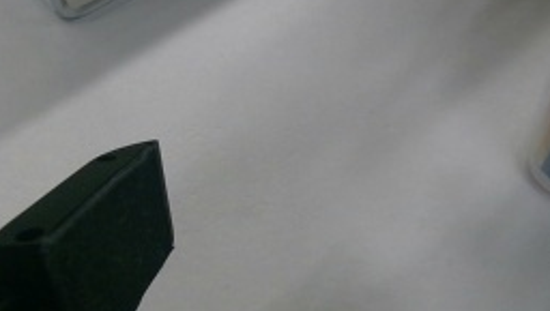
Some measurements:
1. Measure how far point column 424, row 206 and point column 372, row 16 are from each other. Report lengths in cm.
About 9.5 cm.
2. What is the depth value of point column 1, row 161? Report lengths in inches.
About 7.4 in.
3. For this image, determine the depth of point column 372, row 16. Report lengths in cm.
About 20.0 cm.
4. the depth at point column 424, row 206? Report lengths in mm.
About 145 mm.
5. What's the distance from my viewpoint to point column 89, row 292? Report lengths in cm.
About 7.4 cm.
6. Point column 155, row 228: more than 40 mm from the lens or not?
Yes.
